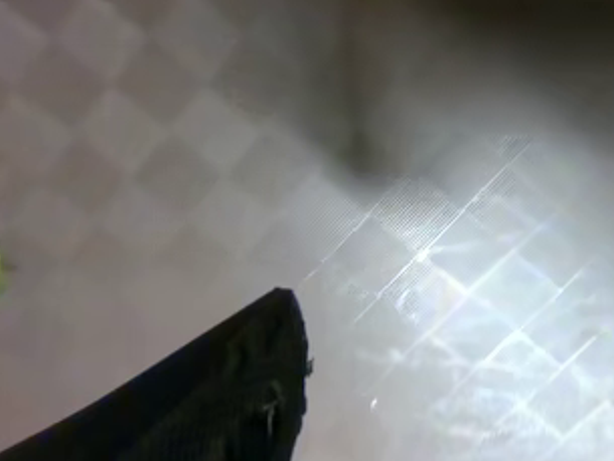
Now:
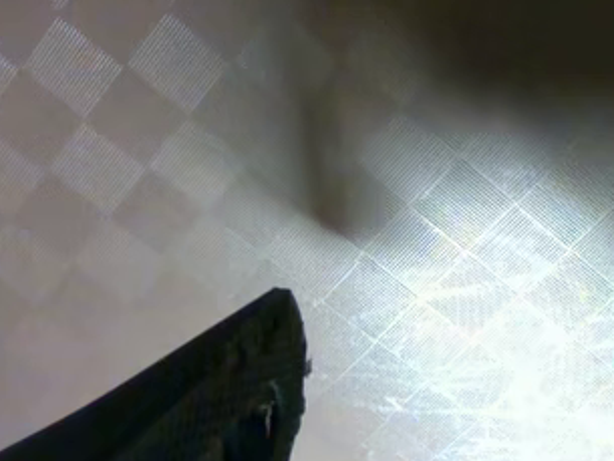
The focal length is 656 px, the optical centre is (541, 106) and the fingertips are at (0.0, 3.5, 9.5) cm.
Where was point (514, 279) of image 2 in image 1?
[508, 235]
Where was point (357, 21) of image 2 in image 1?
out of view
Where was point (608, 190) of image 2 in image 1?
[595, 152]
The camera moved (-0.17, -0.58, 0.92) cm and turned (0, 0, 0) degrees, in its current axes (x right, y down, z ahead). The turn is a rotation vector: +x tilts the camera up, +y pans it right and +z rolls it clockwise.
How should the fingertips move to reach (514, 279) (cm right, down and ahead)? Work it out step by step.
Match in image 1: (508, 235)
Lens distortion: small
Without the rotation = (508, 235) rotated by (0, 0, 0) degrees = (508, 235)
Parallax in y = 235 − 279 = -44 px
Pixels from centre = 235 − 106 = 129 px
Depth = (focal length × move down − pixels from centre × move ahead) ÷ parallax = (656 × (-0.58) − 129 × 0.92) ÷ (-44) = (-380.48 − 118.68) ÷ (-44) = -499.16 ÷ (-44) = 11.3 cm
Right of the camera = (x − centre x) × depth ÷ focal length = (514 − 541) × 11.3 ÷ 656 = -0.5 cm
Down from the camera = (y − centre y) × depth ÷ focal length = (279 − 106) × 11.3 ÷ 656 = 3.0 cm
From the fingertips = (right, down, depth) − fingertips = (-0.5, 3.0, 11.3) − (0.0, 3.5, 9.5) = (-0.5, -0.5, 1.8) cm
Would the fingertips close on that exact spot? no
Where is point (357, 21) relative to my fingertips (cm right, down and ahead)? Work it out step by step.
Match in image 1: out of view, so can't triangulate
Estimated depth ≈ 10.4 cm
Right of the camera = (x − centre x) × depth ÷ focal length = (357 − 541) × 10.4 ÷ 656 = -2.9 cm
Down from the camera = (y − centre y) × depth ÷ focal length = (21 − 106) × 10.4 ÷ 656 = -1.3 cm
From the fingertips = (right, down, depth) − fingertips = (-2.9, -1.3, 10.4) − (0.0, 3.5, 9.5) = (-2.9, -4.8, 0.9) cm
Would the fingertips close on that exact spot? no
